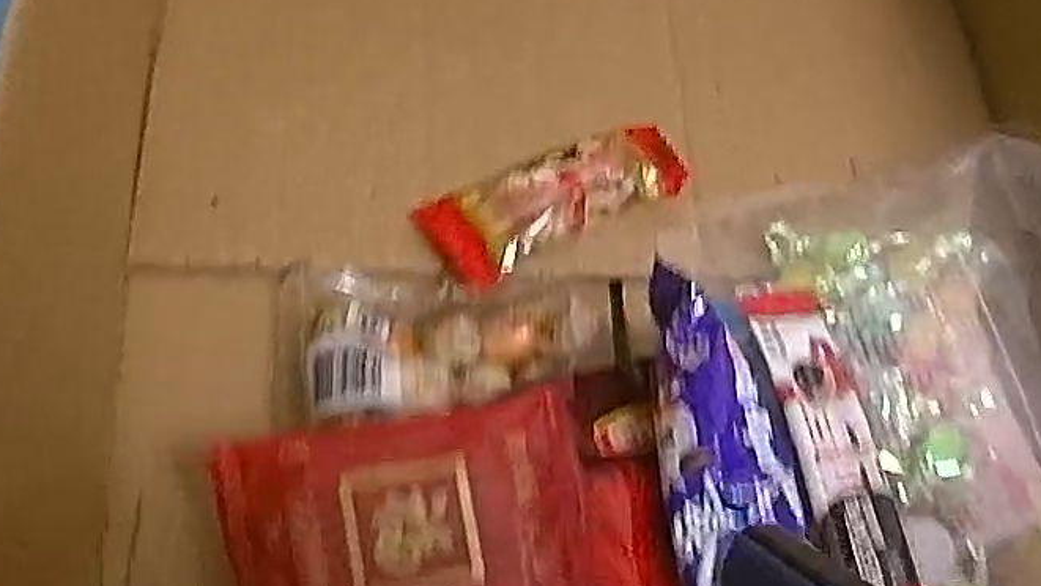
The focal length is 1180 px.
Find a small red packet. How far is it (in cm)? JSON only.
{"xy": [385, 536], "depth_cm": 24.8}
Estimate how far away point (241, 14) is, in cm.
35.7
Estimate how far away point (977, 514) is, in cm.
24.9
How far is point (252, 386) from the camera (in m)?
0.303
